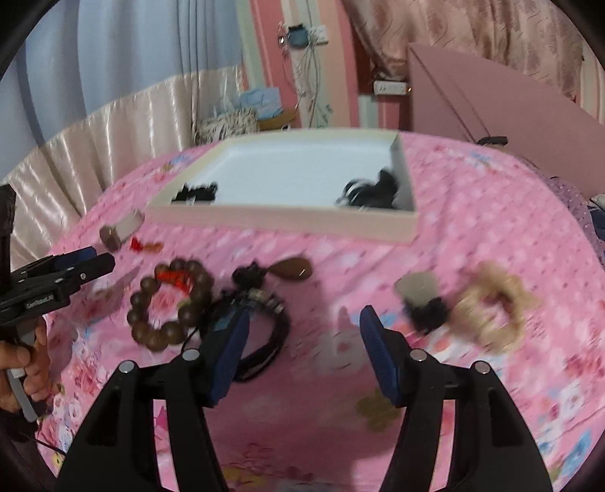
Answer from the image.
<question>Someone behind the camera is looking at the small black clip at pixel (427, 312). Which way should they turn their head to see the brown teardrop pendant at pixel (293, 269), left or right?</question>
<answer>left</answer>
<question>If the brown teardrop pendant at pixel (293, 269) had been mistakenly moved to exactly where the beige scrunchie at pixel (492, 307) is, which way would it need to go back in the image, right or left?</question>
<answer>left</answer>
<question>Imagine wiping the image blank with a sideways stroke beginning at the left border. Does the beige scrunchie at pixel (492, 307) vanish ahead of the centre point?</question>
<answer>no</answer>
